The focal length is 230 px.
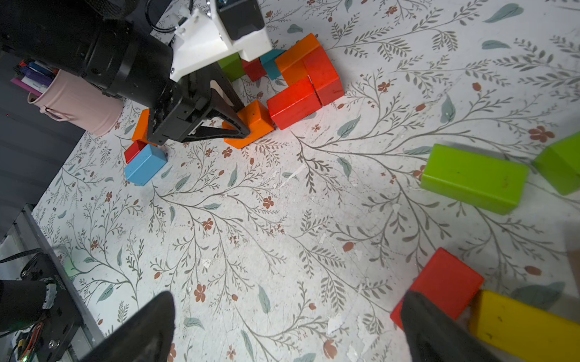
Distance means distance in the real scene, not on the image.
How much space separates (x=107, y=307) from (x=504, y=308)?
1.407 ft

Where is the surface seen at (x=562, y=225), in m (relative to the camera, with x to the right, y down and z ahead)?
(0.195, 0.029, 0.167)

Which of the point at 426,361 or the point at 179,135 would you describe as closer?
the point at 426,361

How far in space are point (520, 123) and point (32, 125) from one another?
2.709ft

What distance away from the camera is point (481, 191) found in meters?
0.169

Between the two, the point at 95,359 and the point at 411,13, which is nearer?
the point at 95,359

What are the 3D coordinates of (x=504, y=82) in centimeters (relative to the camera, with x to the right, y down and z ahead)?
(19.9, -8.5, 21.3)

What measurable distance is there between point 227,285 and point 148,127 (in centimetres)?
17.4

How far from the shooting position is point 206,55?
0.198 m

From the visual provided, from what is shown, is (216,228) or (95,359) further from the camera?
(216,228)

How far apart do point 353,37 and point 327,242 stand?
0.835 ft

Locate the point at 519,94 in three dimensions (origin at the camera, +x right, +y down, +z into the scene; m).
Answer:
(0.205, -0.072, 0.205)

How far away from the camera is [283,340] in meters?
0.219

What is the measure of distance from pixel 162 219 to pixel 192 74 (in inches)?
8.41

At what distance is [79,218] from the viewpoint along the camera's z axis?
16.97 inches

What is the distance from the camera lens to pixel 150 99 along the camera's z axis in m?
0.220

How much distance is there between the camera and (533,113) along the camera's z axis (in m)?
0.196

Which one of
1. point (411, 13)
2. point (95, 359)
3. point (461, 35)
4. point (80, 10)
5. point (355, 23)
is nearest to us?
point (95, 359)

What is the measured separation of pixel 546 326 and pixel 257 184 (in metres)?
0.255

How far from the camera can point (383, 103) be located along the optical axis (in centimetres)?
25.8

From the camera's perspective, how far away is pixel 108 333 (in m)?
0.310

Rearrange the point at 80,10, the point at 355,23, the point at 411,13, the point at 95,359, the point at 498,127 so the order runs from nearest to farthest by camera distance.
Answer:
the point at 95,359 → the point at 80,10 → the point at 498,127 → the point at 411,13 → the point at 355,23

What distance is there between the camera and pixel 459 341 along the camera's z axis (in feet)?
0.224
